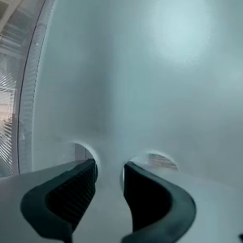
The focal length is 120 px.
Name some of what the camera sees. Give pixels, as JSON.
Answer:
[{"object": "frosted glass door", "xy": [195, 38]}]

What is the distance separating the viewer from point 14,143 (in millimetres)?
477

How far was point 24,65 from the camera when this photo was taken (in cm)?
44.2

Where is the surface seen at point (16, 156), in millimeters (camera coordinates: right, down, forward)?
(-495, 188, 472)

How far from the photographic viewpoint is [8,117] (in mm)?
502

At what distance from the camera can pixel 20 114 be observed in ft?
1.479

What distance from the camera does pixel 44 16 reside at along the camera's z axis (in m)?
0.401

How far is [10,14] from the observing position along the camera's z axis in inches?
33.76

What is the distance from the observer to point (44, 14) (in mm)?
405

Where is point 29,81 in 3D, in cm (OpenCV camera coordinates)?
(-39.0, -15.7, 42.1)

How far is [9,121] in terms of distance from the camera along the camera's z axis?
1.635ft
